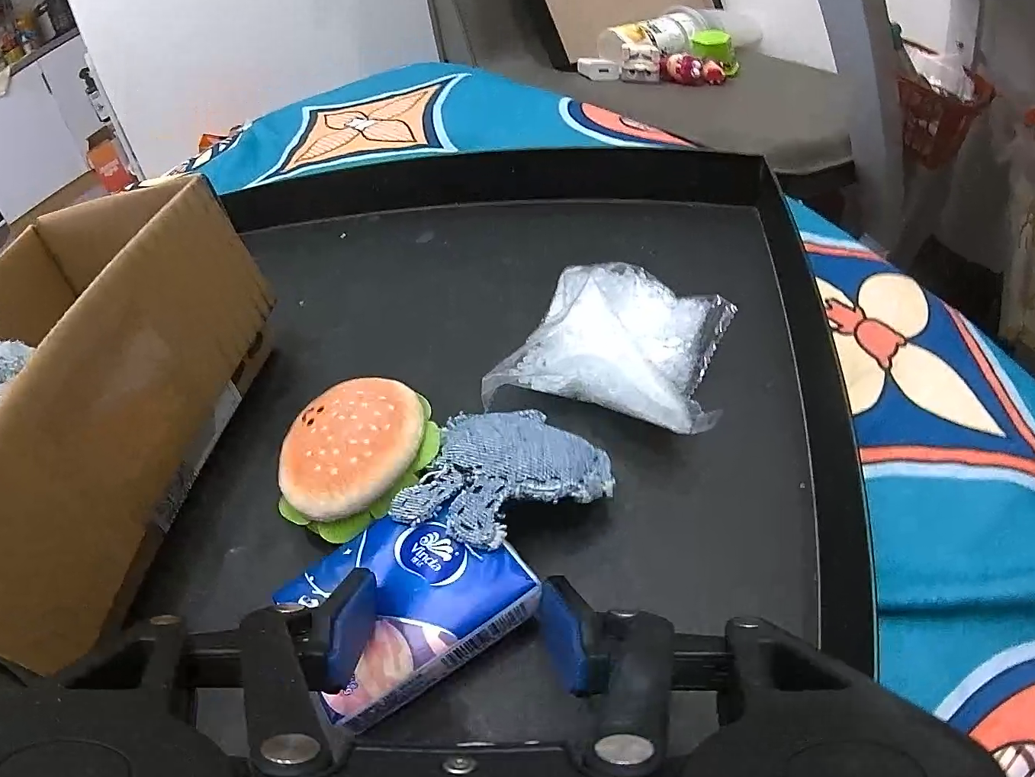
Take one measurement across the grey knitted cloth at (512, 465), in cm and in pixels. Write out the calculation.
Physical size ≈ 6.0 cm
Opposite edges: (394, 519), (577, 436)
Apparent size = sqrt((577 - 394)^2 + (519 - 436)^2) = 201 px
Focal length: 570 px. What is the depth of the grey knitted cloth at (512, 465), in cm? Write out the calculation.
Distance = focal length * physical size / apparent size = 570 * 6.0 / 201 = 17.0 cm
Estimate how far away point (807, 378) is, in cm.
18.2
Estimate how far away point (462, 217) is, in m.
0.29
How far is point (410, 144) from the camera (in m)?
0.39
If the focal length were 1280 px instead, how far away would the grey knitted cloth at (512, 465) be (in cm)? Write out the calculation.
Distance = focal length * physical size / apparent size = 1280 * 6.0 / 201 = 38.2 cm
